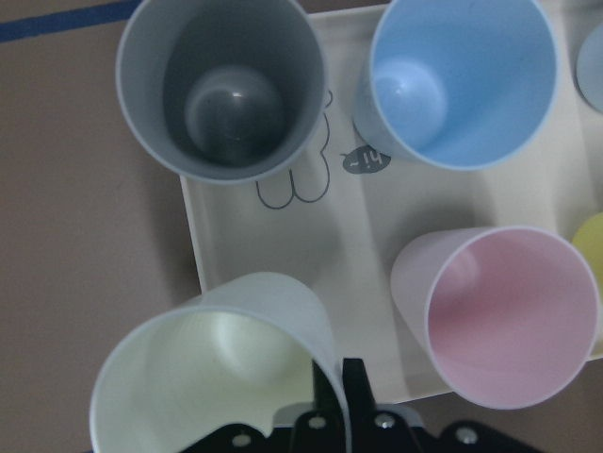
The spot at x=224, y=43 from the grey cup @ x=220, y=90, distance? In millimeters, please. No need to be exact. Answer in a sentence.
Measured in 3D, the distance from the spot at x=224, y=43 to the grey cup @ x=220, y=90 is 35 mm.

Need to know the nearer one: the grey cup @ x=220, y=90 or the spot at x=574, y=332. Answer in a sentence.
Between the grey cup @ x=220, y=90 and the spot at x=574, y=332, the lens is nearest to the spot at x=574, y=332.

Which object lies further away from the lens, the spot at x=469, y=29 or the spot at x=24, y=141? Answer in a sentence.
Ranking the spot at x=469, y=29 and the spot at x=24, y=141 by depth, the farther comes out as the spot at x=24, y=141.

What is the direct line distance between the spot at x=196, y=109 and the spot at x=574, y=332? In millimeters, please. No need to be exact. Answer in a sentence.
The real-world distance between the spot at x=196, y=109 and the spot at x=574, y=332 is approximately 210 mm.

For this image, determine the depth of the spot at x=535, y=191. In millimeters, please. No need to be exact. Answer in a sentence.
The camera sees the spot at x=535, y=191 at a depth of 262 mm.

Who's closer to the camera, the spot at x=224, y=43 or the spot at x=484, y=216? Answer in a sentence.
For the spot at x=224, y=43 versus the spot at x=484, y=216, closer to the camera is the spot at x=224, y=43.

